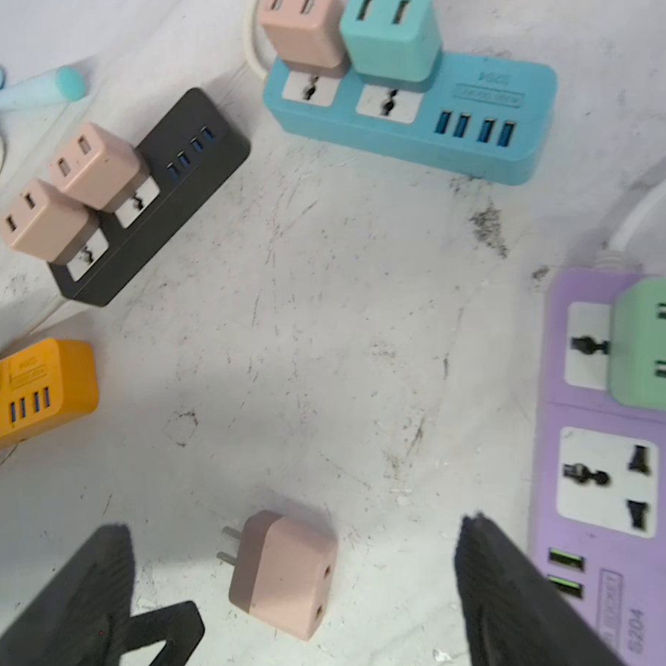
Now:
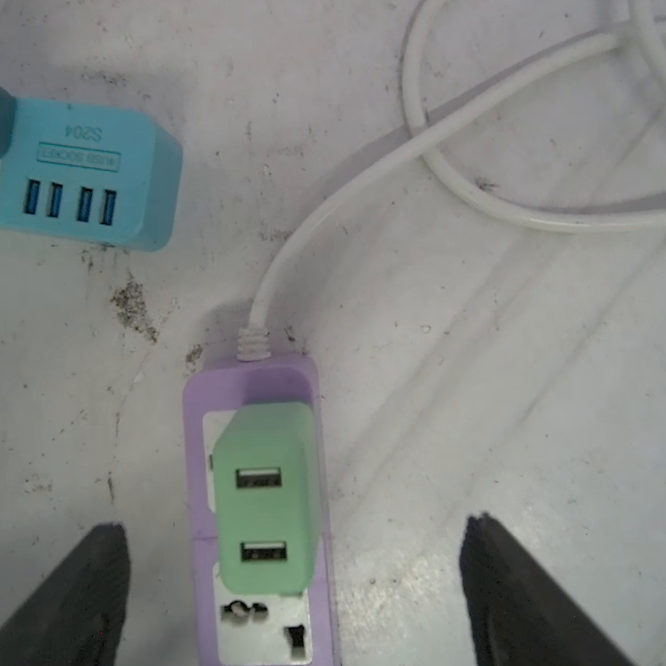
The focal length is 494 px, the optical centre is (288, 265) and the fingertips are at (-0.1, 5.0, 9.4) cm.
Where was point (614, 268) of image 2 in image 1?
out of view
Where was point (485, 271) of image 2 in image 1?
out of view
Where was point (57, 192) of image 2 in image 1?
[463, 121]
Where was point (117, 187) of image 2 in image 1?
[516, 119]
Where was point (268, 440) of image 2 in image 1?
out of view
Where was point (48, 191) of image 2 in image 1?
[456, 119]
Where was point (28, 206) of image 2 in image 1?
[438, 128]
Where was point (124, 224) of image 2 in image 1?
[519, 147]
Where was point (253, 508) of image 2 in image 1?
out of view
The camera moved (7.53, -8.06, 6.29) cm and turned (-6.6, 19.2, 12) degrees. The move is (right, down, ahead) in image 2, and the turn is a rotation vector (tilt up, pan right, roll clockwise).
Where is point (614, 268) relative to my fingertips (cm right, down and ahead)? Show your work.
Match in image 1: out of view, so can't triangulate
Depth by eye ≈ 19.9 cm
Right of the camera = (x − centre x) × depth ÷ focal length = (614 − 288) × 19.9 ÷ 494 = 13.1 cm
Down from the camera = (y − centre y) × depth ÷ focal length = (268 − 265) × 19.9 ÷ 494 = 0.1 cm
From the fingertips = (right, down, depth) − fingertips = (13.1, 0.1, 19.9) − (-0.1, 5.0, 9.4) = (13.2, -4.9, 10.5) cm
Between the fingers? no
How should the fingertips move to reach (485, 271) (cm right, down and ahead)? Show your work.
Match in image 1: out of view, so can't triangulate
Depth by eye ≈ 20.4 cm
Right of the camera = (x − centre x) × depth ÷ focal length = (485 − 288) × 20.4 ÷ 494 = 8.1 cm
Down from the camera = (y − centre y) × depth ÷ focal length = (271 − 265) × 20.4 ÷ 494 = 0.2 cm
From the fingertips = (right, down, depth) − fingertips = (8.1, 0.2, 20.4) − (-0.1, 5.0, 9.4) = (8.2, -4.8, 11.0) cm
Between the fingers? no
